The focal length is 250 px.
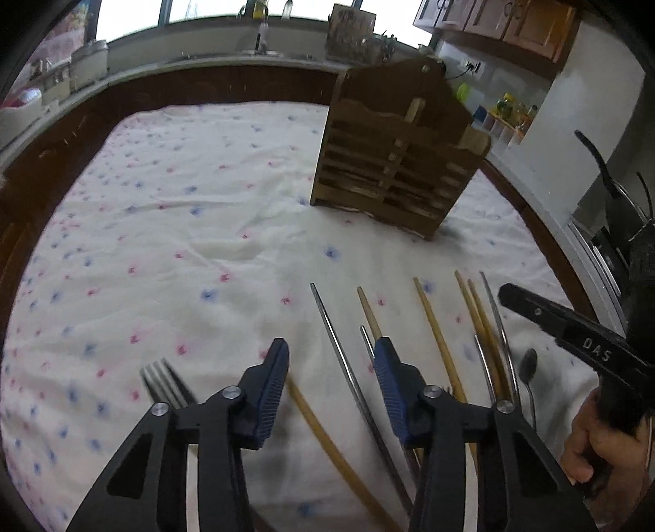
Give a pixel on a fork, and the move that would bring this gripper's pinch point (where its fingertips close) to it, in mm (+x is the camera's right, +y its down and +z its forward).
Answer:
(163,385), offset (-91, 24, -23)

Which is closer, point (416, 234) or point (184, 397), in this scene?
point (184, 397)

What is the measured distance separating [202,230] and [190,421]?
0.150 meters

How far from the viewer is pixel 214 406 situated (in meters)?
0.069

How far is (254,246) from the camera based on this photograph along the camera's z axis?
180mm

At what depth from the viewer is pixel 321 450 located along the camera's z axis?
0.366ft

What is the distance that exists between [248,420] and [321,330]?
0.089m

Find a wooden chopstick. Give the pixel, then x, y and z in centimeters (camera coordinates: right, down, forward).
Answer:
(319, 431), at (-0.6, 8.2, 11.8)

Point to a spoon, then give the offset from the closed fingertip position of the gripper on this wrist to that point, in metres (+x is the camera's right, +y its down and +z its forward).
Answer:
[527,364], offset (0.185, 0.045, 0.041)

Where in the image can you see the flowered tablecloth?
[184,213]

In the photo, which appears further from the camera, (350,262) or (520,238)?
(520,238)

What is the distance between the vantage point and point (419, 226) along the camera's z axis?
0.741 feet

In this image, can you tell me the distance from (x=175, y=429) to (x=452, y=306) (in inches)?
8.10

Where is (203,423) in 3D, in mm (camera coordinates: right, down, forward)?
(-39, 45, 61)

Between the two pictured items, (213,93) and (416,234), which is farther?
(213,93)

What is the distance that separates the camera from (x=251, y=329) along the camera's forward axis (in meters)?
0.143

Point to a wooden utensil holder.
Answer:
(399, 163)

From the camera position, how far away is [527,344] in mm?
191

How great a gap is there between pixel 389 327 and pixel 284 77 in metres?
1.077

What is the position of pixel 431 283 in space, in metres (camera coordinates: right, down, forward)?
(0.086, 0.004, 0.202)

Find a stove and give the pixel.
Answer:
(601,259)

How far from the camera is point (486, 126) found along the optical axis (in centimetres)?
82.8

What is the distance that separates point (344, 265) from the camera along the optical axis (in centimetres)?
19.0
